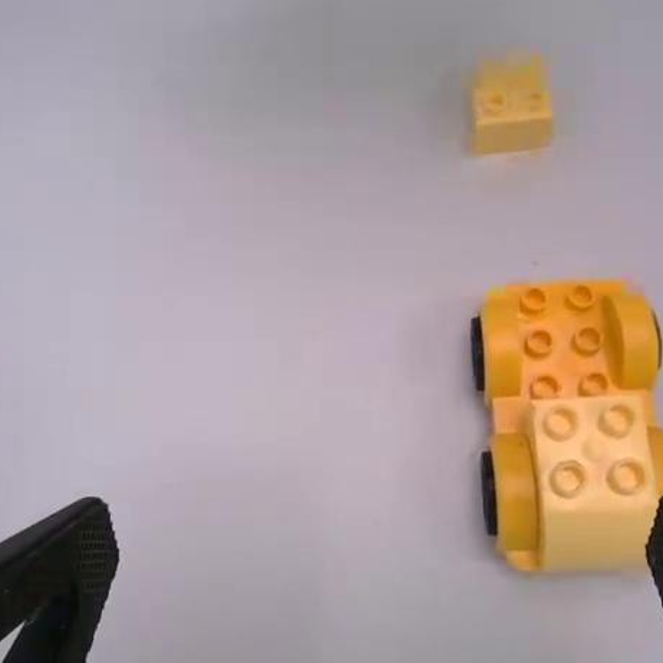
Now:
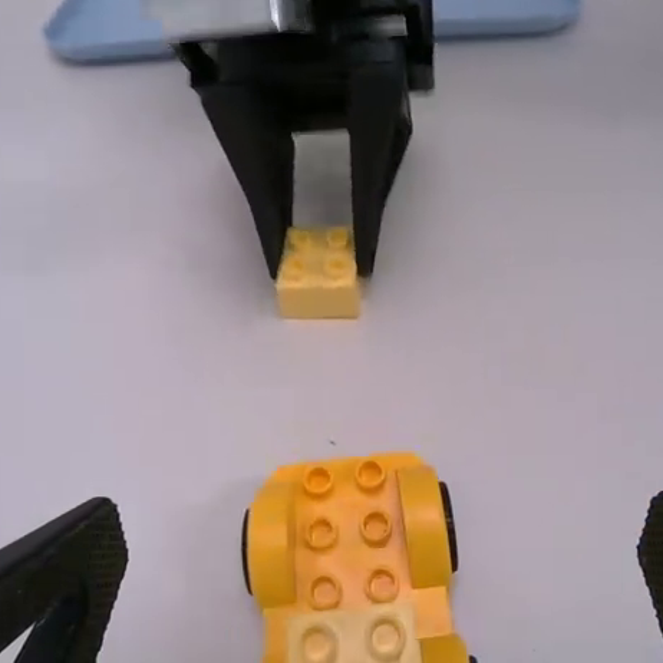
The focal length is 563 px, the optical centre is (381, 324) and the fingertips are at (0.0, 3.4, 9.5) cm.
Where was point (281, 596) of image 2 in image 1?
[510, 389]
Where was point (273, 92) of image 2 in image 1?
out of view
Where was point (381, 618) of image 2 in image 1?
[616, 404]
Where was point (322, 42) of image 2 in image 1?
out of view
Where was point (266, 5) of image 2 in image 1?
out of view
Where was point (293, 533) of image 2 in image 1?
[518, 340]
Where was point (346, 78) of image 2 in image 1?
out of view
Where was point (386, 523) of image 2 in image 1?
[598, 337]
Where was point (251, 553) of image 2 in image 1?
[487, 353]
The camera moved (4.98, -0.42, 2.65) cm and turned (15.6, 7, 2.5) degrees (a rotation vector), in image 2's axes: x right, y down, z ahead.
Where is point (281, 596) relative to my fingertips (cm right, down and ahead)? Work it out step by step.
In image 1: (510, 389)
Lens distortion: small
Corrected for the turn = (510, 389) rotated by (-15.6, -7, -2.5) degrees = (452, 546)
Disparity in x = 452 - 281 = 171 px
Pixels from centre = 452 - 381 = 71 px
Depth = (focal length · move right - pixels from centre · move ahead) / disparity = (563 · 4.98 - 71 · 2.65) / 171 = (2803.74 - 188.15) / 171 = 2615.59 / 171 = 15.3 cm
Right of the camera = (x - centre x) · depth / focal length = (281 - 381) · 15.3 / 563 = -2.7 cm
Down from the camera = (y - centre y) · depth / focal length = (596 - 324) · 15.3 / 563 = 7.4 cm
Offset = (right, down, depth) - fingertips = (-2.7, 7.4, 15.3) - (0.0, 3.4, 9.5) = (-2.7, 4.0, 5.8) cm
Between the fingers? no
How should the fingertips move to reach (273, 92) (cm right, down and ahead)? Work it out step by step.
In image 1: out of view, so can't triangulate
Depth by eye ≈ 22.9 cm
Right of the camera = (x - centre x) · depth / focal length = (273 - 381) · 22.9 / 563 = -4.4 cm
Down from the camera = (y - centre y) · depth / focal length = (92 - 324) · 22.9 / 563 = -9.4 cm
Offset = (right, down, depth) - fingertips = (-4.4, -9.4, 22.9) - (0.0, 3.4, 9.5) = (-4.4, -12.8, 13.4) cm
Between the fingers? no
